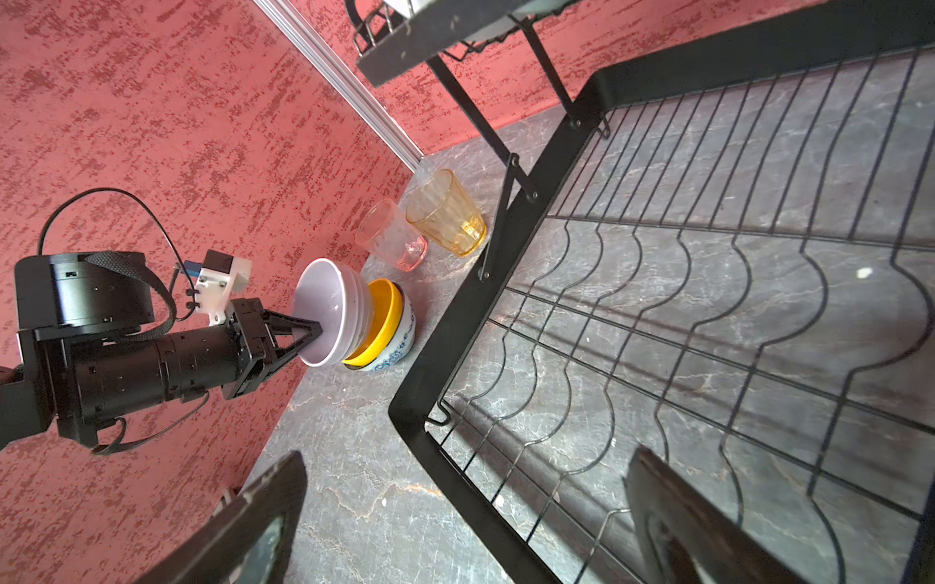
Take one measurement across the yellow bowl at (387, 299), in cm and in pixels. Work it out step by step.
Real span ≈ 10.2 cm
Edges: (362, 366), (391, 282)
Span in pixels = √((391 − 362)² + (366 − 282)²) = 89 px
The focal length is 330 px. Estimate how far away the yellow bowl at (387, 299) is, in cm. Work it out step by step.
Distance = focal length × real span / span in pixels = 330 × 10.2 / 89 = 37.8 cm
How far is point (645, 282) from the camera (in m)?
0.258
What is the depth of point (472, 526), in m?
0.203
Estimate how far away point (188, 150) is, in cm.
52.6
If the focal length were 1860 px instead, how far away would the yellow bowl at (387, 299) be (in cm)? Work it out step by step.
Distance = focal length × real span / span in pixels = 1860 × 10.2 / 89 = 213.2 cm
